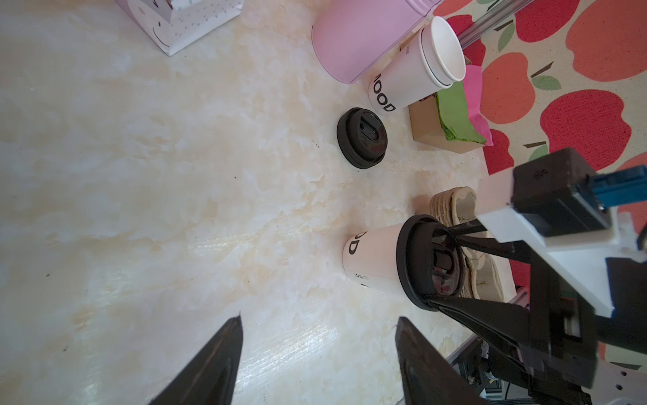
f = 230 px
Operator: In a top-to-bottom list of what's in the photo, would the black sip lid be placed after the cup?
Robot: Yes
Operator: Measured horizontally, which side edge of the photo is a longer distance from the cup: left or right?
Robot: Left
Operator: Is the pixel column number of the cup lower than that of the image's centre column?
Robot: No
